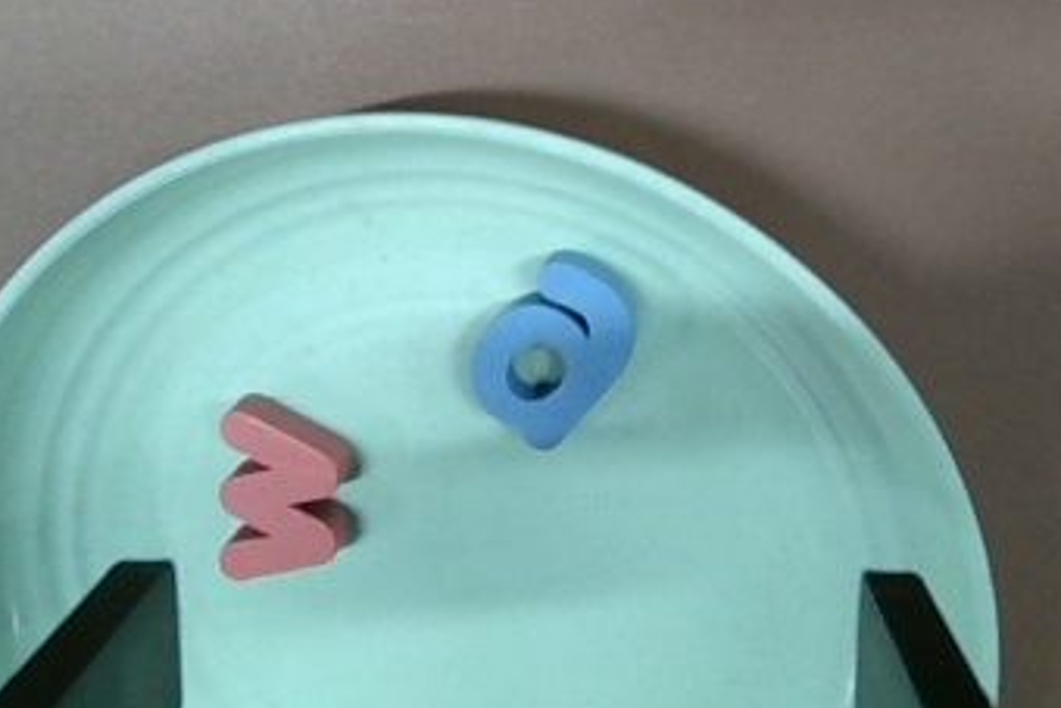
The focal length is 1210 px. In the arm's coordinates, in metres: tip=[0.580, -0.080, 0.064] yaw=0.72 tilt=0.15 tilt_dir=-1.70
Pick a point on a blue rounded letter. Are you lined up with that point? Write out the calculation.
Blue rounded letter: pixel (553, 347)
Going straight down, the gripper lands at: (582, 441)
Offset right in the image ≈ -0.004 m
Offset up in the image ≈ 0.022 m
Image right, in the arm's axes = (cos(yaw), sin(yaw)) = (cos(0.72), sin(0.72)) = (0.752, 0.659)
Image up, in the arm's axes = (-sin(yaw), cos(yaw)) = (-0.659, 0.752)
Move = offset right × image right + offset up × image up = -0.004 × (0.752, 0.659) + 0.022 × (-0.659, 0.752) = (-0.018, 0.014) m
Goal = tip + move = (0.580, -0.080) + (-0.018, 0.014) = (0.562, -0.066) m
Distance to move = √((-0.018)² + 0.014²) = 0.023 m
Lined up (within 0.02 m)? 0.023 ≥ 0.02, so no
